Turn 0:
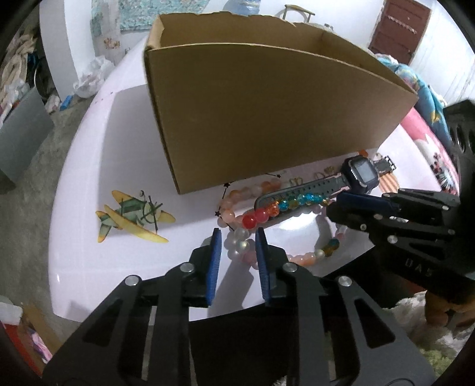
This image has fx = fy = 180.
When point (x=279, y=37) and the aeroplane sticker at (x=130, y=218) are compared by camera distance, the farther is point (x=279, y=37).
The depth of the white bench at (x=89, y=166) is 14.0 centimeters.
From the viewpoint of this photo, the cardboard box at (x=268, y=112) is 9.6 centimeters away.
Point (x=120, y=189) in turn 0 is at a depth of 13.4 centimeters.
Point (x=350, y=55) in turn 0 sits 19.6 centimeters from the camera.
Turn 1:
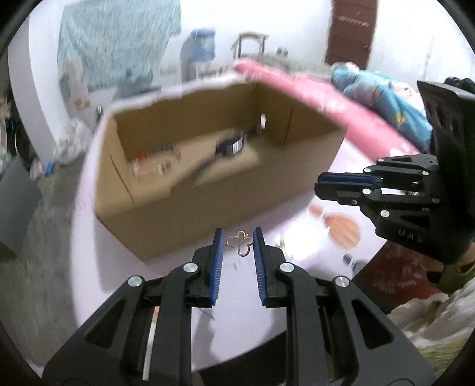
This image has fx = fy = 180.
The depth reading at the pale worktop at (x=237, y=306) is 16.5 centimeters.
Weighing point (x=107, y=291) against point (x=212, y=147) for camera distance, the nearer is point (x=107, y=291).
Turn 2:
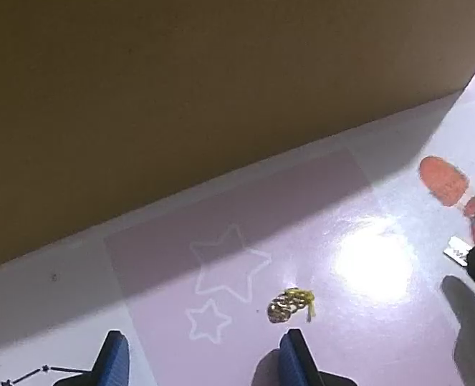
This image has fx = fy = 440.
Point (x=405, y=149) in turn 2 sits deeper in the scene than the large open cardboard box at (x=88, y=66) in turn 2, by 8.5 centimeters.
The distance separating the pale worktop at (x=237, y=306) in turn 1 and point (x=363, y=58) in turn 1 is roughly 309.7 centimeters.
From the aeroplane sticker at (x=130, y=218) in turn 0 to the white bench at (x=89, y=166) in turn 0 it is 8.5 centimeters.
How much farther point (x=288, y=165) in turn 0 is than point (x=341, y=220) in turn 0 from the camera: 3.5 centimeters.
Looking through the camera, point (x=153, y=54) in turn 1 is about 131.5 centimeters away.
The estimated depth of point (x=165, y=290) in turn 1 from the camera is 6.1 centimeters.
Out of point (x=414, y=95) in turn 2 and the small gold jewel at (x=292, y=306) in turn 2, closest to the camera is the small gold jewel at (x=292, y=306) in turn 2.
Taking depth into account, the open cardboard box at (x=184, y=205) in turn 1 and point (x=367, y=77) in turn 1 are 77.5 centimeters apart.
